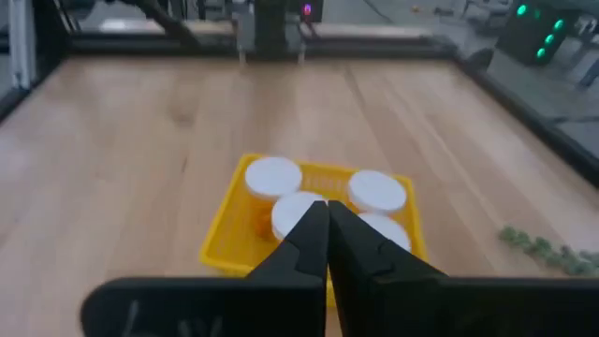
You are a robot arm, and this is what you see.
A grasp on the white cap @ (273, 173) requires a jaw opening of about 1.7 in.
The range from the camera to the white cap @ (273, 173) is 9.7 in.
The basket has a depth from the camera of 9.2 in.
